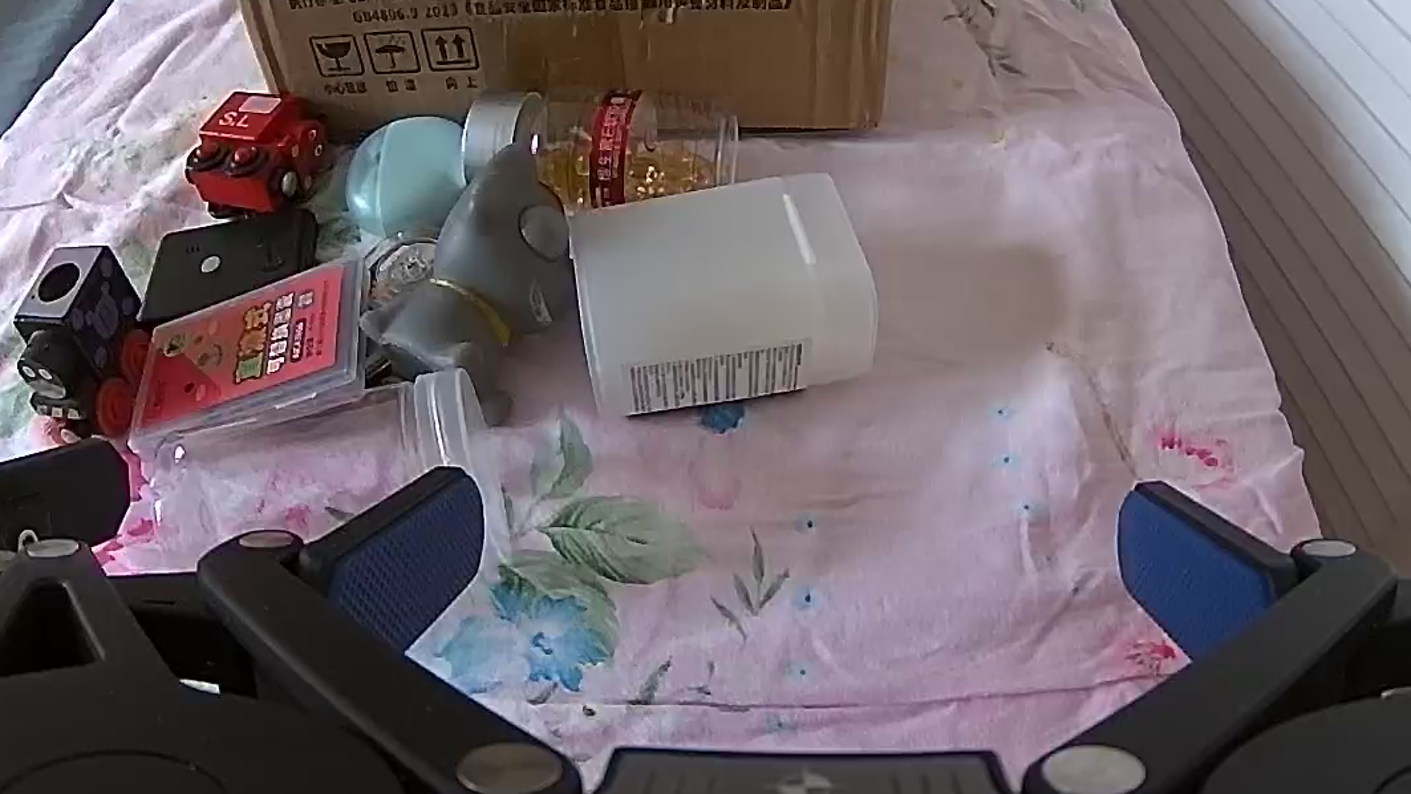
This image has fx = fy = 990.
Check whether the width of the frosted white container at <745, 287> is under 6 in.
Yes.
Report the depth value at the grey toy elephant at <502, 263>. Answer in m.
0.276 m.
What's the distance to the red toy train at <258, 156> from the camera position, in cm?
32.8 cm.
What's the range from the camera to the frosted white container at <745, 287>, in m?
0.275 m.
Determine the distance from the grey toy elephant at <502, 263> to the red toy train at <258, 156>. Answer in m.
0.134 m.
